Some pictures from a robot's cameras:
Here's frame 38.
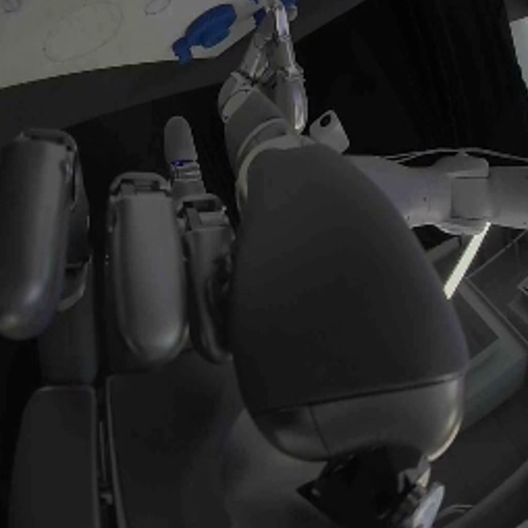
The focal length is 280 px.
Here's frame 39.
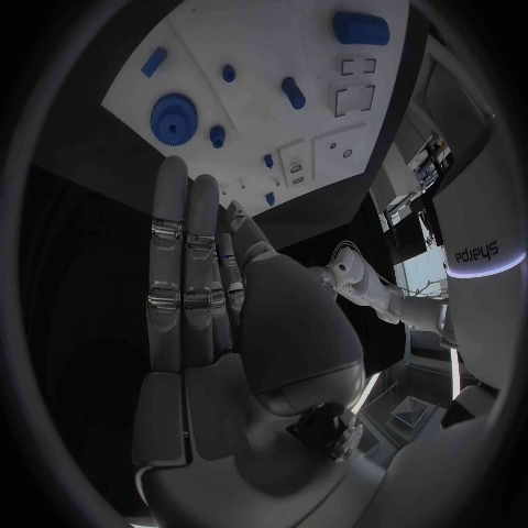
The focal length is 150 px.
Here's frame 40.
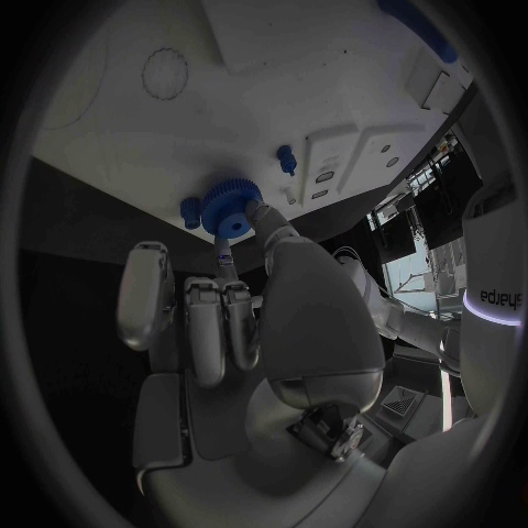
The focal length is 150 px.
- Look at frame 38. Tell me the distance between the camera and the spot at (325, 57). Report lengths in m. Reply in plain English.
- Approximately 0.982 m.
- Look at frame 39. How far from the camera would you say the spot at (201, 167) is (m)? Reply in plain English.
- About 0.224 m from the camera.
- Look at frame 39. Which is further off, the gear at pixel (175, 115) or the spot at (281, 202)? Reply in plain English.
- The farther one is the spot at (281, 202).
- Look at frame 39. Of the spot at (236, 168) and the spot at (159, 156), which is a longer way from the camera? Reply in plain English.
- The spot at (236, 168) lies farther out.
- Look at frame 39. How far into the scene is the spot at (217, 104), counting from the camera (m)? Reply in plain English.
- It's roughly 0.142 m from the lens.
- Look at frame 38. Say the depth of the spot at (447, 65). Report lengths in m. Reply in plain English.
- Around 1.036 m.
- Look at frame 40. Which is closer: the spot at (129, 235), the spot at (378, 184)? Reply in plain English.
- The spot at (129, 235) sits closer.
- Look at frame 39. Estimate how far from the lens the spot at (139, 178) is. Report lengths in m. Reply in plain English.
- It's roughly 0.191 m from the lens.
